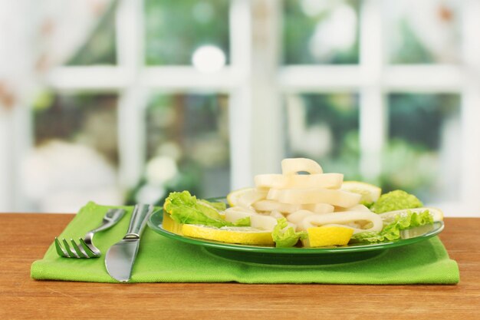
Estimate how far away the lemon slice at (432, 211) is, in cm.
103.5
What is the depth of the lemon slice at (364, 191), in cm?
111.6
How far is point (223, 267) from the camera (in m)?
0.943
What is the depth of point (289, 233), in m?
0.927
